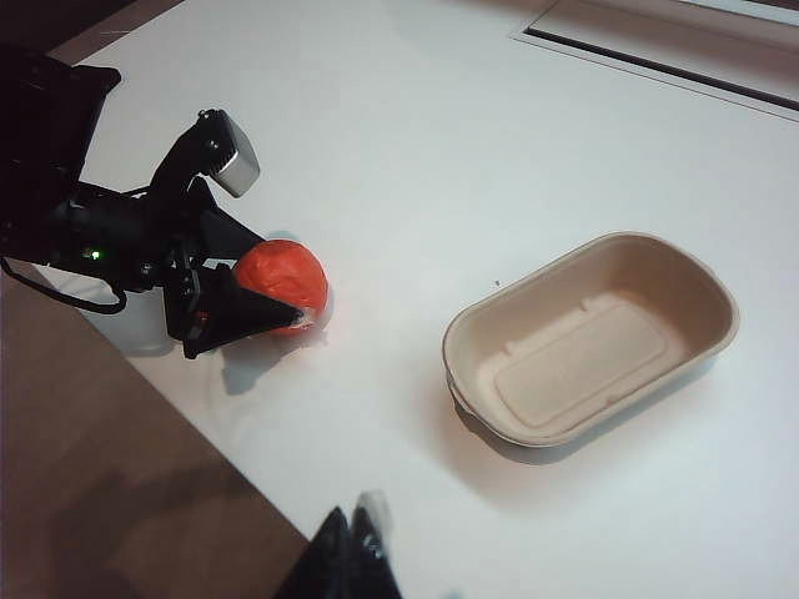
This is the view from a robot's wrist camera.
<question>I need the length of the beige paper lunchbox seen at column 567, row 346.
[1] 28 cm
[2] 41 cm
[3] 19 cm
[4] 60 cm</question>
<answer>3</answer>
